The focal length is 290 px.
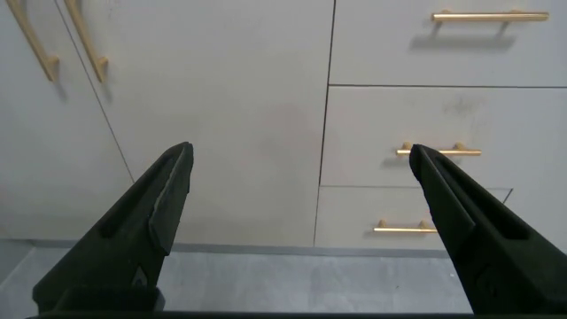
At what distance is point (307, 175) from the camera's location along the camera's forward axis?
1.787 ft

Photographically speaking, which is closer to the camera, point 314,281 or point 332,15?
point 332,15

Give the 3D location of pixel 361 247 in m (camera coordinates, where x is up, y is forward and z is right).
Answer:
(-0.202, 0.671, 0.180)

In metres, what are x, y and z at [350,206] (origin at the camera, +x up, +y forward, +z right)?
(-0.095, 0.590, 0.137)

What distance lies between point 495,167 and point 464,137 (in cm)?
10.6

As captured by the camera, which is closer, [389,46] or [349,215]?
[389,46]

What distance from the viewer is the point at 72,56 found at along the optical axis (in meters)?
0.435

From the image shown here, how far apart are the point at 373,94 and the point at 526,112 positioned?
25.6 cm

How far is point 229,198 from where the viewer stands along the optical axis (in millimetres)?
594

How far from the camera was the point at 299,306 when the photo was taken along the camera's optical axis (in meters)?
0.672

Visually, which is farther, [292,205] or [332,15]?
[292,205]

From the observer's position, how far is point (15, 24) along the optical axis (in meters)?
0.408

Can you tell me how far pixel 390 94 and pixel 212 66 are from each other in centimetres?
27.3

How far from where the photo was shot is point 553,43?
0.401 metres

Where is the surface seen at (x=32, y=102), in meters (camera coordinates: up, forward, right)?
(0.097, 0.483, -0.421)

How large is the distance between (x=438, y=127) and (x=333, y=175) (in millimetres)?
194

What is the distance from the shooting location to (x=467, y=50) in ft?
1.334

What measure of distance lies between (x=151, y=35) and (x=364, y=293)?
2.249 ft

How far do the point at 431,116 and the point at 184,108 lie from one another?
0.402 m

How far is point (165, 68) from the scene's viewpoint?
436 mm

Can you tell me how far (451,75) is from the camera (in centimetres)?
42.8
